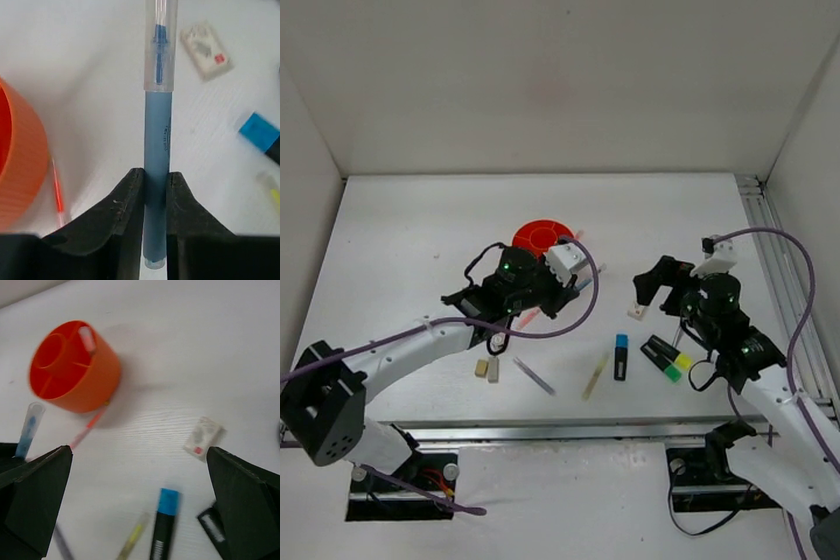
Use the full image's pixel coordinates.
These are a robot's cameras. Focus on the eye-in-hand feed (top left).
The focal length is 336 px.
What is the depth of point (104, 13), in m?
0.36
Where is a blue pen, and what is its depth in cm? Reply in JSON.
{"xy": [157, 117], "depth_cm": 13.3}
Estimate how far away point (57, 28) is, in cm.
36.1
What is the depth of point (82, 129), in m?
0.33
